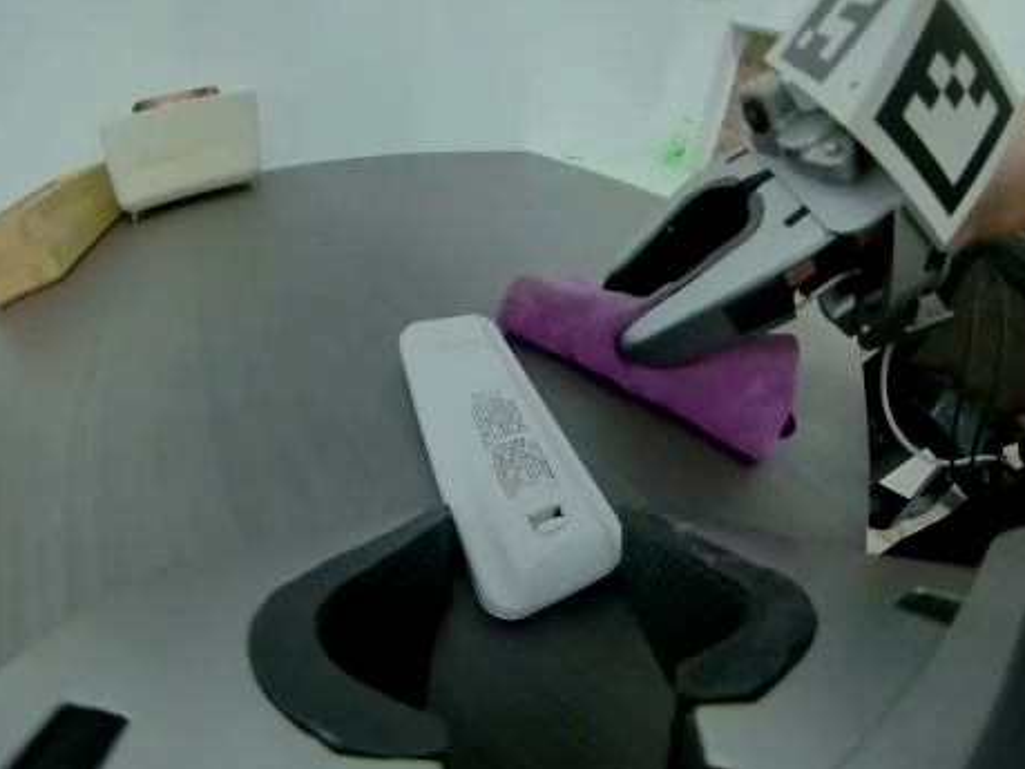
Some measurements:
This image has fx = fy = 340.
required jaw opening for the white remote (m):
0.042
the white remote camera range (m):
0.089
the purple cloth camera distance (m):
0.137
